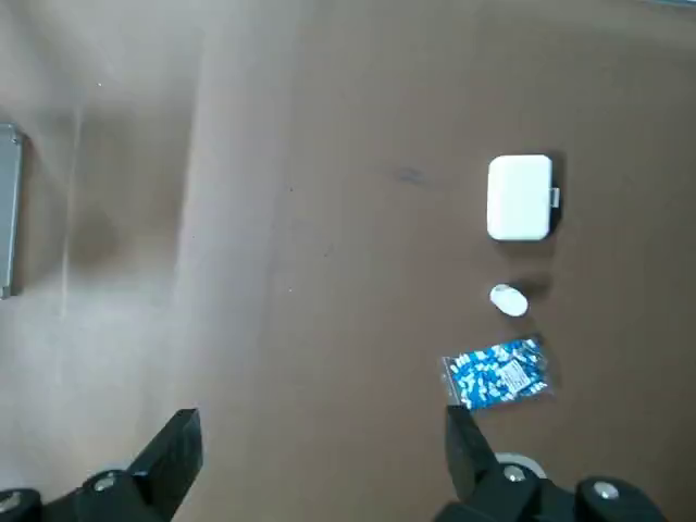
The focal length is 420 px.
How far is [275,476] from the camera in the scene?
637 millimetres

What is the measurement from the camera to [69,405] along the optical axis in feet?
2.090

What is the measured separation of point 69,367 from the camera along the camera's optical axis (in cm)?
62.9

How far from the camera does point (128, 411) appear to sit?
63.4 centimetres

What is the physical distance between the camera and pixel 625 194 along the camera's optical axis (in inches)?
22.03

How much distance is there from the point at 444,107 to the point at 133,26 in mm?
430

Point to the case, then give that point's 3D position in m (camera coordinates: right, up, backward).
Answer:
(10, 206), at (-0.473, 0.079, -0.583)

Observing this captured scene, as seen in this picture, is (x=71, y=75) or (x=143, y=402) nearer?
(x=71, y=75)

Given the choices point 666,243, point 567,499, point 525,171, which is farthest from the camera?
point 666,243

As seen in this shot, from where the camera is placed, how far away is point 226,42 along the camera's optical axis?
21.94 inches

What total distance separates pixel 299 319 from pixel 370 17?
416mm

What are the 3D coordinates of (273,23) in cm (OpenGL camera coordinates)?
(-10.0, 31.6, -55.2)

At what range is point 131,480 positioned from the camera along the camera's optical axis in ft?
0.325

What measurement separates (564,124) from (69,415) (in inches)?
32.75

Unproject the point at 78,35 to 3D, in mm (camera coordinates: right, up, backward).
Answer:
(-366, 308, -565)

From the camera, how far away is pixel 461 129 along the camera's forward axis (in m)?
0.559

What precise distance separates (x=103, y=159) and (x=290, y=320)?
0.346m

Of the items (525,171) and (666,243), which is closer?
(525,171)
